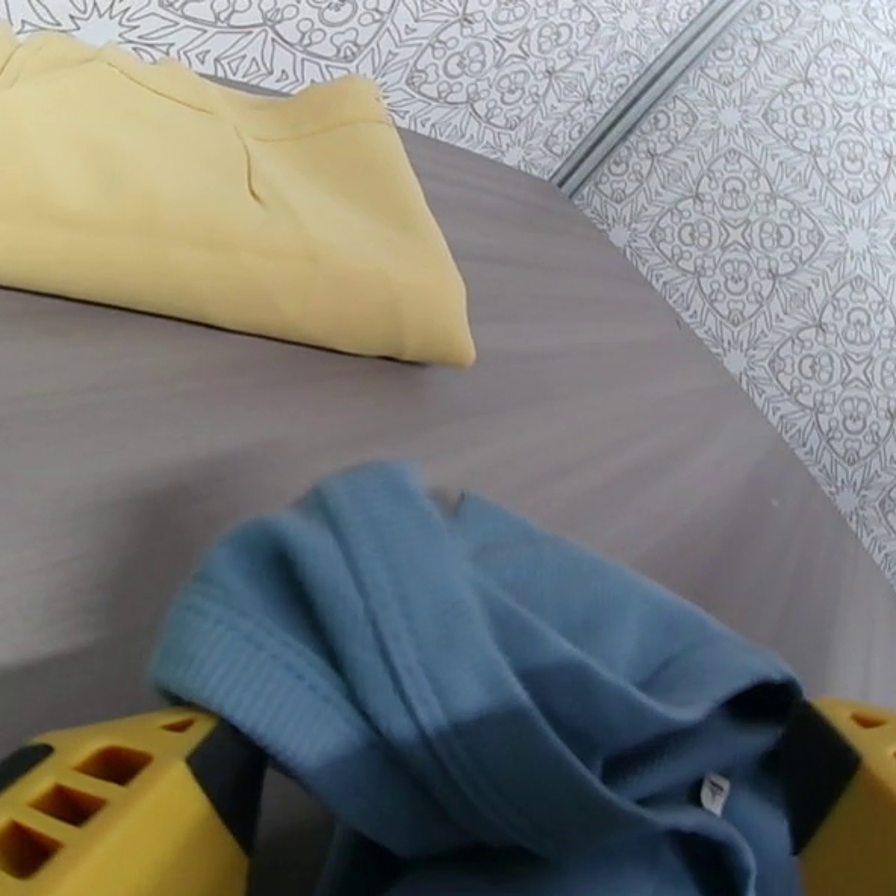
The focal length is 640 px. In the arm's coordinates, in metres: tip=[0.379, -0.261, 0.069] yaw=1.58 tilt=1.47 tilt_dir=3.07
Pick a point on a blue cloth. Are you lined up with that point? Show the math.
Blue cloth: at (509, 713)
Going straight down, the gripper lands at: (514, 761)
Offset right in the image ≈ -0.006 m
Offset up in the image ≈ 0.004 m
Image right, in the arm's axes = (cos(yaw), sin(yaw)) = (cos(1.58), sin(1.58)) = (-0.009, 1.000)
Image up, in the arm's axes = (-sin(yaw), cos(yaw)) = (-1.000, -0.009)
Move = offset right * image right + offset up * image up = -0.006 * (-0.009, 1.000) + 0.004 * (-1.000, -0.009) = (-0.004, -0.006) m
New position = tip + move = (0.379, -0.261) + (-0.004, -0.006) = (0.375, -0.267) m
Length of the move = sqrt((-0.004)^2 + (-0.006)^2) = 0.007 m
Lined up (within 0.02 m)? 0.007 < 0.02, so yes
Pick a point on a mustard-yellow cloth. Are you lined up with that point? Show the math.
Mustard-yellow cloth: at (79, 170)
Going straight down, the gripper lands at: (514, 761)
Offset right in the image ≈ -0.155 m
Offset up in the image ≈ 0.129 m
Image right, in the arm's axes = (cos(yaw), sin(yaw)) = (cos(1.58), sin(1.58)) = (-0.009, 1.000)
Image up, in the arm's axes = (-sin(yaw), cos(yaw)) = (-1.000, -0.009)
Move = offset right * image right + offset up * image up = -0.155 * (-0.009, 1.000) + 0.129 * (-1.000, -0.009) = (-0.128, -0.156) m
New position = tip + move = (0.379, -0.261) + (-0.128, -0.156) = (0.251, -0.417) m
Length of the move = sqrt((-0.128)^2 + (-0.156)^2) = 0.202 m
Lined up (within 0.02 m)? 0.202 >= 0.02, so no
